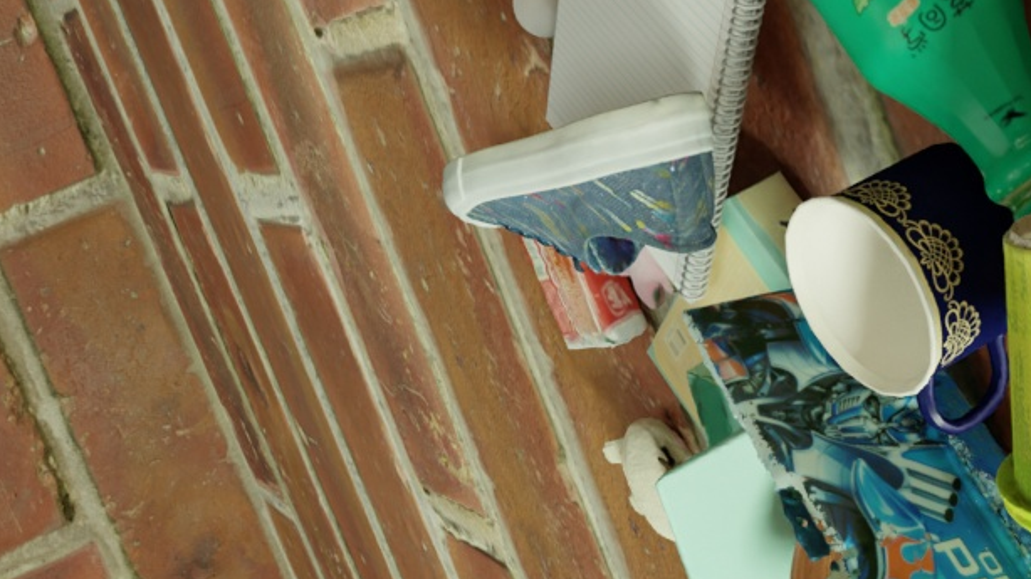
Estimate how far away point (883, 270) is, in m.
0.581
